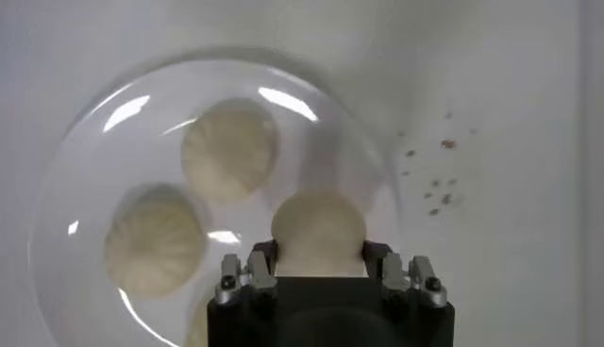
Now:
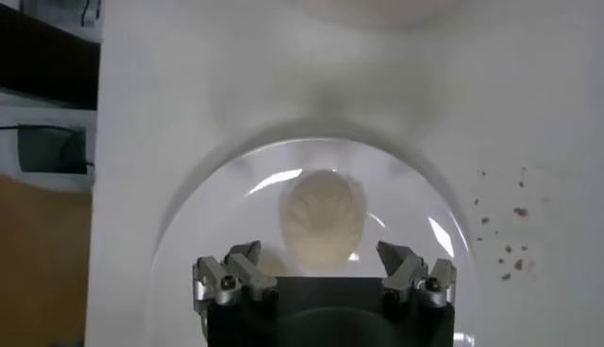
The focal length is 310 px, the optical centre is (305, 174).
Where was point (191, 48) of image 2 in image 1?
out of view
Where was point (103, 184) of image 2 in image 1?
out of view
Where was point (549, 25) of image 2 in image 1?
out of view
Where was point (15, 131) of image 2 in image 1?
out of view
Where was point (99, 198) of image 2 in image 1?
out of view
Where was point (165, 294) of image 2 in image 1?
[54, 229]
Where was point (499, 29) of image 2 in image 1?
out of view
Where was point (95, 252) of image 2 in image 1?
out of view
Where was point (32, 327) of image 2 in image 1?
out of view
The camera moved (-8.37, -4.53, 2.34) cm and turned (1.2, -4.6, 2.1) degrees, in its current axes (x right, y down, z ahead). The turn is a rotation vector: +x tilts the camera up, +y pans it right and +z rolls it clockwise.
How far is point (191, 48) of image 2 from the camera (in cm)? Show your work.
In image 1: out of view, so can't triangulate
Estimated depth: about 30.9 cm
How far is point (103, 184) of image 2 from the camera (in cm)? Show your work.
In image 1: out of view, so can't triangulate
Estimated depth: about 30.1 cm
